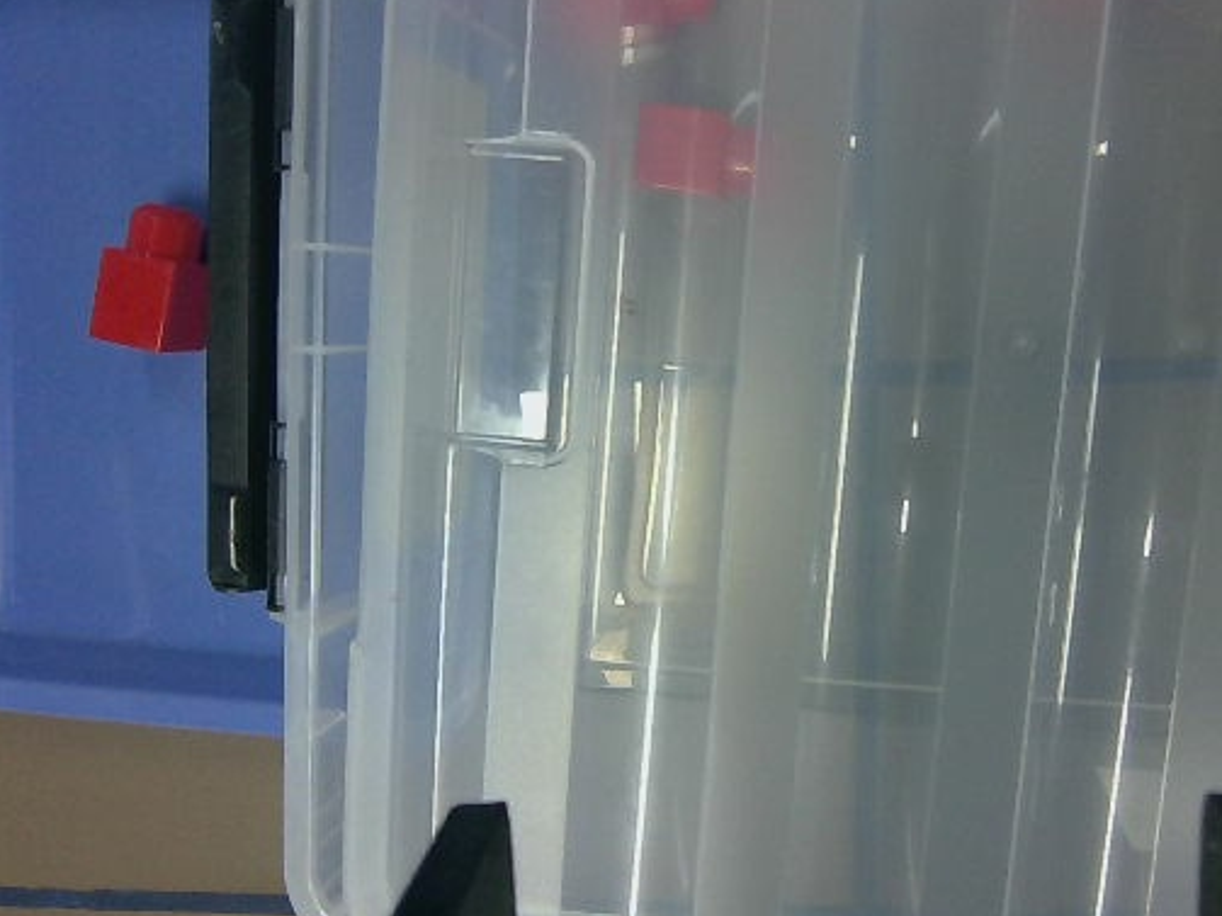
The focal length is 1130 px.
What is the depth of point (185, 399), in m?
0.48
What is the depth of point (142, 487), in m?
0.48
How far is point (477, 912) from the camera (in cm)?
12.9
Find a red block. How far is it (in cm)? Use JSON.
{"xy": [154, 280], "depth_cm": 44.0}
